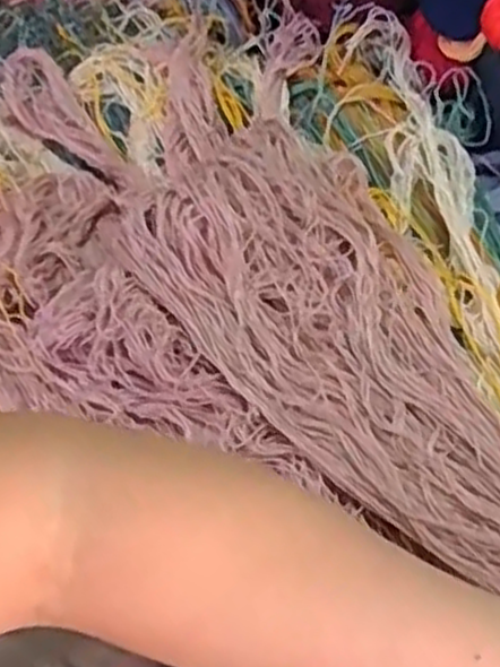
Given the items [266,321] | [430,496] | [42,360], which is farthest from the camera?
[42,360]

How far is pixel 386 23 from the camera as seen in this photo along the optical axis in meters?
0.610

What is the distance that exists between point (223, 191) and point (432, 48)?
19.3 cm

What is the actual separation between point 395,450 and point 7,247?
0.321 meters

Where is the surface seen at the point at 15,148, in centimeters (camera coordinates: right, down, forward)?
(-17.9, -14.4, 68.5)

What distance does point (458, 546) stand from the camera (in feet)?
1.412

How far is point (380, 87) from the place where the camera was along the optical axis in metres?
0.603

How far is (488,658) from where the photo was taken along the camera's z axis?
1.033 ft

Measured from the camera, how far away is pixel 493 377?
0.507 m

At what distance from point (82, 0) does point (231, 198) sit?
10.88 inches

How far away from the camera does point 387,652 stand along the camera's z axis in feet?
1.027

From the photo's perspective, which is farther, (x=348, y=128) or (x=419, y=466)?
(x=348, y=128)

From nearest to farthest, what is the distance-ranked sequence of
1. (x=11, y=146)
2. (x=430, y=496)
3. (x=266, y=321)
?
(x=430, y=496)
(x=266, y=321)
(x=11, y=146)

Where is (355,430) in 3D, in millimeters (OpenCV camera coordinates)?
(62, 56, 480)

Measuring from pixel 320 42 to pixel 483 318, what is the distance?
247mm

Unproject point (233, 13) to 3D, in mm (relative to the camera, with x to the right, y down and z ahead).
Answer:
(-10, -256, 681)

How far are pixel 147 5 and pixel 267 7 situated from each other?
0.106m

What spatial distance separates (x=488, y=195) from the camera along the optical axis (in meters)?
0.587

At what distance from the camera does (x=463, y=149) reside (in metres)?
0.582

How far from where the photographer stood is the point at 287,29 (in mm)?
637

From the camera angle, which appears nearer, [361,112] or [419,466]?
[419,466]

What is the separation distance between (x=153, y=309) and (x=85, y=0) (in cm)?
31.8

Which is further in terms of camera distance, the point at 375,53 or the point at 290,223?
the point at 375,53
